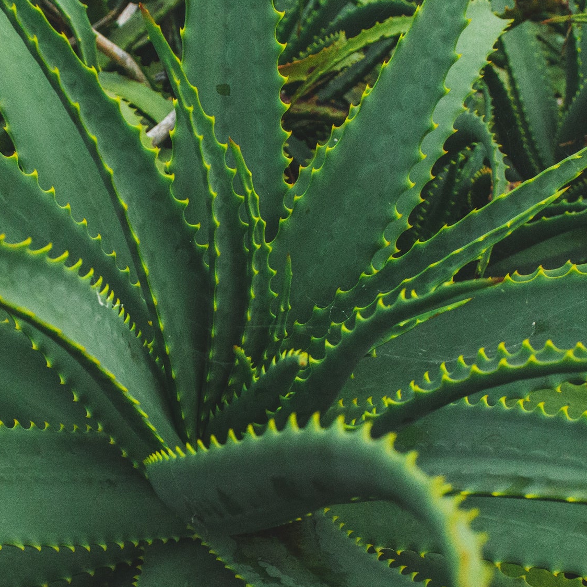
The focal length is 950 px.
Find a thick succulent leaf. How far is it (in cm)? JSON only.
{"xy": [219, 230], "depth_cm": 80.6}
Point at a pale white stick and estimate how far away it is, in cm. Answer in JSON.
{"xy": [120, 58], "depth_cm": 120.9}
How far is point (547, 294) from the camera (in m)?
0.870
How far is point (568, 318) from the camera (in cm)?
86.1
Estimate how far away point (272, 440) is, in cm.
65.7
